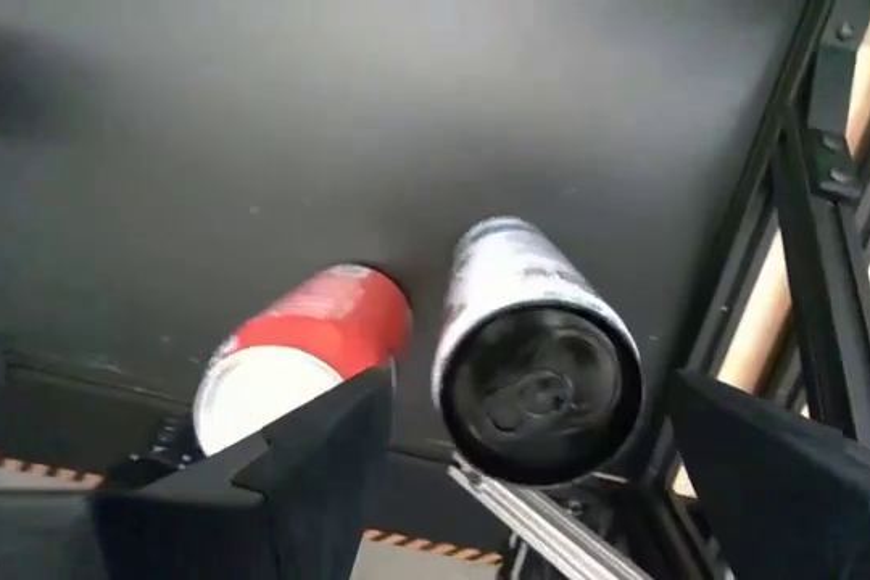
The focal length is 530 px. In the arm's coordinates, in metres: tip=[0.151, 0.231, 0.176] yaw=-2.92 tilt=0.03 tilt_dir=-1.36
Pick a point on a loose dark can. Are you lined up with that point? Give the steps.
Loose dark can: pixel (540, 371)
Spot straight below the gripper: (523, 331)
Offset right in the image ~ 0.004 m
Offset up in the image ~ -0.010 m
Image right, in the arm's axes = (cos(yaw), sin(yaw)) = (cos(-2.92), sin(-2.92)) = (-0.976, -0.220)
Image up, in the arm's axes = (-sin(yaw), cos(yaw)) = (0.220, -0.976)
Move = offset right * image right + offset up * image up = 0.004 * (-0.976, -0.220) + (-0.010) * (0.220, -0.976) = (-0.006, 0.009) m
Target = tip + move = (0.151, 0.231) + (-0.006, 0.009) = (0.145, 0.240) m
Distance to move = sqrt((-0.006)**2 + 0.009**2) = 0.011 m
Lined up (within 0.02 m)? 0.011 < 0.02, so yes
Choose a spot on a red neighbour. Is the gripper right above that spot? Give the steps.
Red neighbour: pixel (297, 363)
Spot straight below the gripper: (523, 331)
Offset right in the image ~ -0.071 m
Offset up in the image ~ -0.024 m
Image right, in the arm's axes = (cos(yaw), sin(yaw)) = (cos(-2.92), sin(-2.92)) = (-0.976, -0.220)
Image up, in the arm's axes = (-sin(yaw), cos(yaw)) = (0.220, -0.976)
Move = offset right * image right + offset up * image up = -0.071 * (-0.976, -0.220) + (-0.024) * (0.220, -0.976) = (0.064, 0.039) m
Target = tip + move = (0.151, 0.231) + (0.064, 0.039) = (0.215, 0.270) m
Distance to move = sqrt(0.064**2 + 0.039**2) = 0.075 m
Lined up (within 0.02 m)? 0.075 >= 0.02, so no
